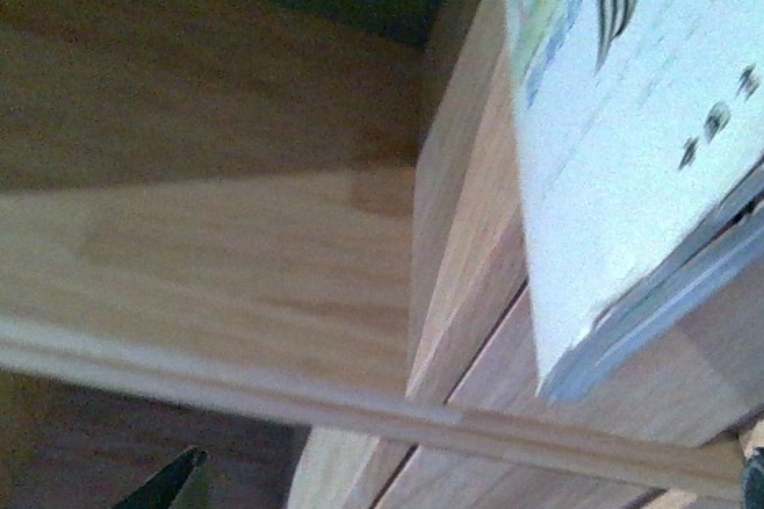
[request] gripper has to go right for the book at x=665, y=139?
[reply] yes
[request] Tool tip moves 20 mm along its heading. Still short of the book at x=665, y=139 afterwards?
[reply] yes
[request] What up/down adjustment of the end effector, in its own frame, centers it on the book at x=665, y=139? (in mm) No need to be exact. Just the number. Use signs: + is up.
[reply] 43
